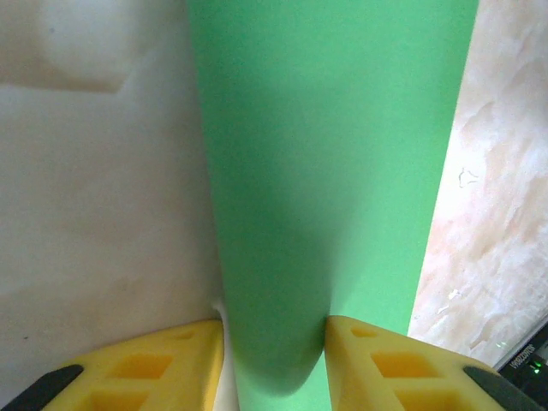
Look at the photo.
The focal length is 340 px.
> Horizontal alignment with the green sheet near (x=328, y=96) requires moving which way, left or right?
Confirmed: right.
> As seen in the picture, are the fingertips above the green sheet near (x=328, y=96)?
No.
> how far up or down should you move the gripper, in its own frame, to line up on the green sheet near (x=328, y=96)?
It's 6.1cm up in the gripper's frame.
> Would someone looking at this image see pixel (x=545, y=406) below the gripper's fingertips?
Yes.
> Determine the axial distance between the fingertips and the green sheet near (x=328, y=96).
1.2cm or so.
